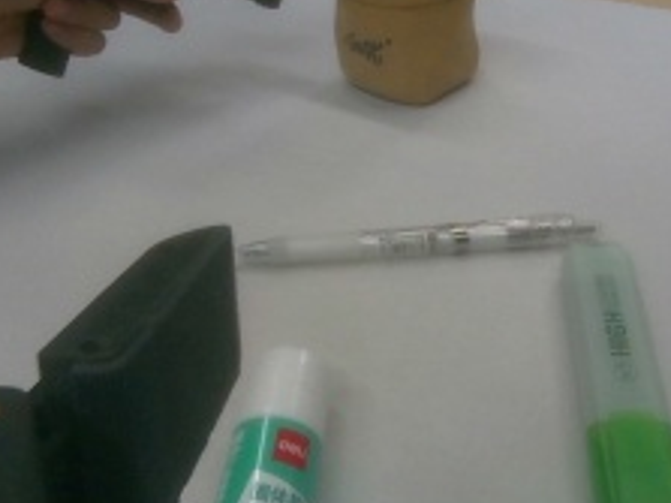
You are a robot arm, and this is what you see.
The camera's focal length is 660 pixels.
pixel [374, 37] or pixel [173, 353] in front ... Pixel [173, 353].
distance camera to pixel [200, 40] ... 48.9 centimetres.
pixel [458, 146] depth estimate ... 32.8 centimetres.
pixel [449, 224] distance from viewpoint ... 27.8 centimetres.
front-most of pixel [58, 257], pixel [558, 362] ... Pixel [558, 362].
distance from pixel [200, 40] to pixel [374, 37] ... 18.9 centimetres.
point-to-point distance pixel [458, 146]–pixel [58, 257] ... 19.5 centimetres.
